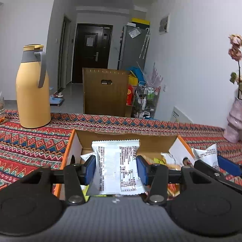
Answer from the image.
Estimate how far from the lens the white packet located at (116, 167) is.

It's roughly 0.141 m from the lens.

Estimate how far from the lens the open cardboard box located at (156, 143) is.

It's roughly 0.427 m from the lens.

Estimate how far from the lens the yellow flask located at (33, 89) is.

It's roughly 0.402 m from the lens.

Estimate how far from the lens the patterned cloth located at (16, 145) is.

It's roughly 0.351 m from the lens.

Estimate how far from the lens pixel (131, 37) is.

It's roughly 2.573 m from the lens.

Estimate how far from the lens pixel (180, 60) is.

It's roughly 1.455 m from the lens.

